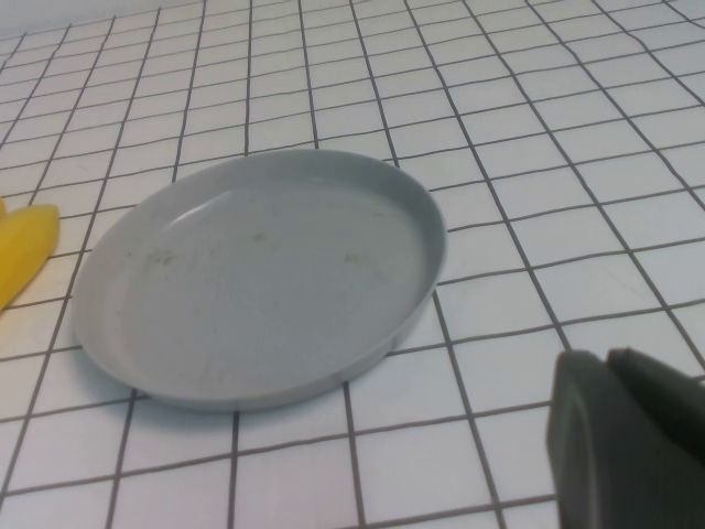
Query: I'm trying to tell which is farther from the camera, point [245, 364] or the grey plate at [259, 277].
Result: grey plate at [259, 277]
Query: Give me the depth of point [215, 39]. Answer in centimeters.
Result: 63.1
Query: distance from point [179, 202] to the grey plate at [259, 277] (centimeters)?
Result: 8.9
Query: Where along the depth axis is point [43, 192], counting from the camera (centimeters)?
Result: 45.6
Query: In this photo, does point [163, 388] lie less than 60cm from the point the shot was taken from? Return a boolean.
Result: true
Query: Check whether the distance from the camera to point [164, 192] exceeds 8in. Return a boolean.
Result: true
